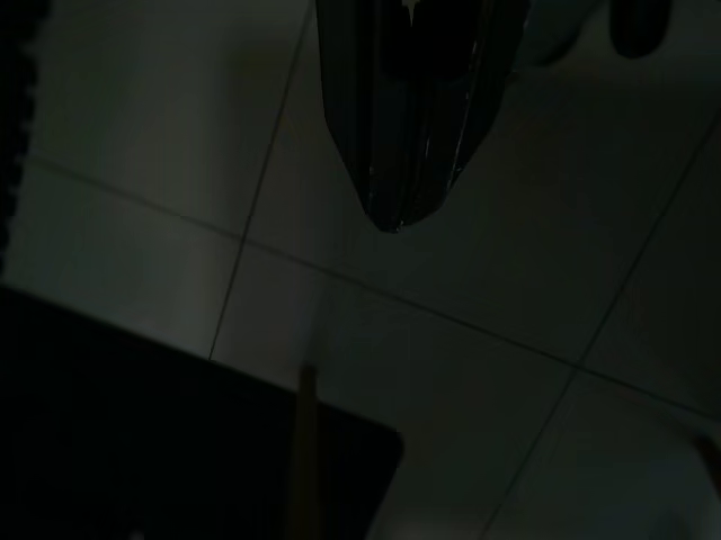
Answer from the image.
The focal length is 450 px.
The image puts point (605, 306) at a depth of 71 cm.
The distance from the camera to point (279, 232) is 74 cm.
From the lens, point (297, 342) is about 79 cm away.
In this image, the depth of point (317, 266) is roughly 74 cm.
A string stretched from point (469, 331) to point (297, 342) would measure 29 cm.
